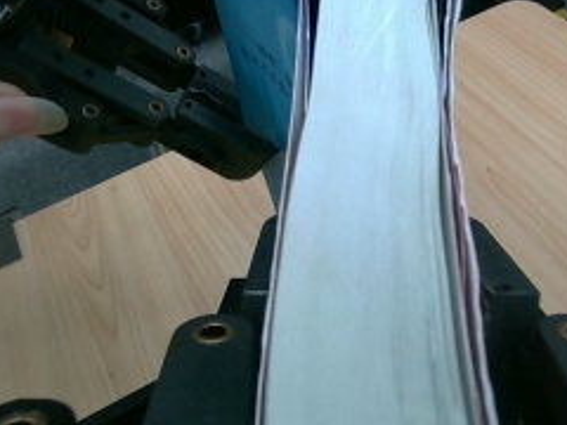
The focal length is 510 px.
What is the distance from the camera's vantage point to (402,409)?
0.211 ft

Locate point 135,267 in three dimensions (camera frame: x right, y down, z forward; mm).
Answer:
(-105, 40, 375)

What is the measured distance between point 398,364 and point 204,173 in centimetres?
36.5

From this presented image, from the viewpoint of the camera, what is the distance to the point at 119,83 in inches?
7.01

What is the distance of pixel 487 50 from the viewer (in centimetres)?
45.7

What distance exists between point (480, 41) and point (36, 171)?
1224mm

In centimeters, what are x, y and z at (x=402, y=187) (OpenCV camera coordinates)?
(2.1, -0.4, 8.8)

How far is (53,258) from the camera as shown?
39.2 centimetres

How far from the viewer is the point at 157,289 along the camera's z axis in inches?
14.21

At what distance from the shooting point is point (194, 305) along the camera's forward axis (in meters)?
0.35

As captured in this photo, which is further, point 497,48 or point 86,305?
point 497,48

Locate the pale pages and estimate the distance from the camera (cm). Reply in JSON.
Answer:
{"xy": [369, 289], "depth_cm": 7.7}

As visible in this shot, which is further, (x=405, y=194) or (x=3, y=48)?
(x=3, y=48)

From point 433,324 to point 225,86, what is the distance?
153mm

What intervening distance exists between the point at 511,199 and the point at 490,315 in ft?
1.01

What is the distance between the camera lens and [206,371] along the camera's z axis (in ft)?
0.22

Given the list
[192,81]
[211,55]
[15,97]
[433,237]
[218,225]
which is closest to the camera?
[433,237]

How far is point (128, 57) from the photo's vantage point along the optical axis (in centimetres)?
20.4
